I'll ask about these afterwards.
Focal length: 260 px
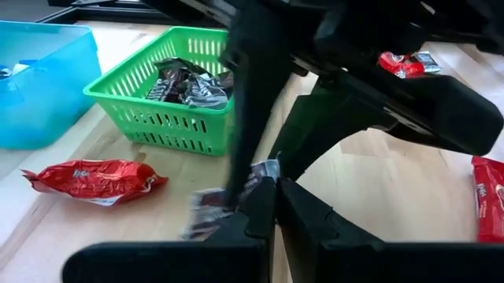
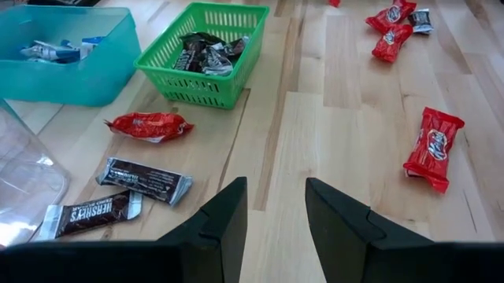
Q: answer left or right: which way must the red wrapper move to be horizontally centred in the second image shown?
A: left
